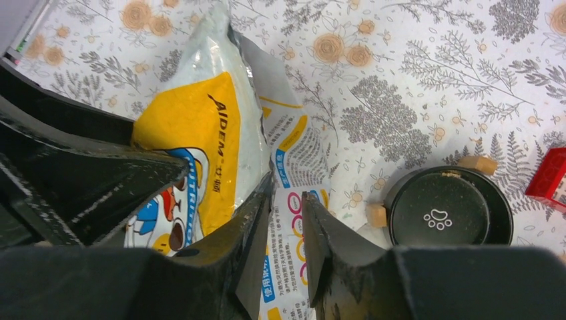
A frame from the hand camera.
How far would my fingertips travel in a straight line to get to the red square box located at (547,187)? 34.0 cm.
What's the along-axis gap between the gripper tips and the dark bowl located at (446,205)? 9.6 cm.
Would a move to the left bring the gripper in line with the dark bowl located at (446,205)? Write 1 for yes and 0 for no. 0
